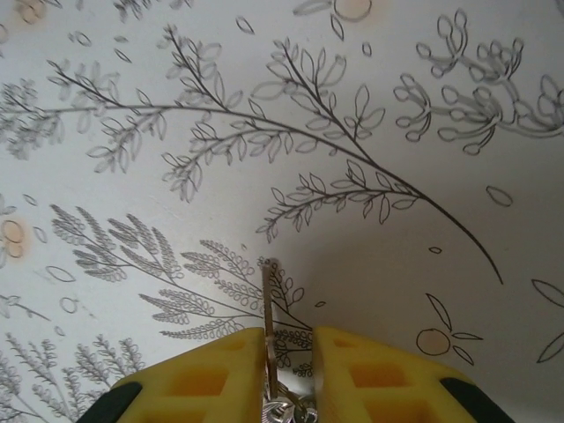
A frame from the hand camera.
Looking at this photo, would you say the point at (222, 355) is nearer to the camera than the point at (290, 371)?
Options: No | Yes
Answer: Yes
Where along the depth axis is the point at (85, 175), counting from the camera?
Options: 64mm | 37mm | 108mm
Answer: 108mm
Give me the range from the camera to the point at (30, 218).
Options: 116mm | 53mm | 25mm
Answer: 116mm
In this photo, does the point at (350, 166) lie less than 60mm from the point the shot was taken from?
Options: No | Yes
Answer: No
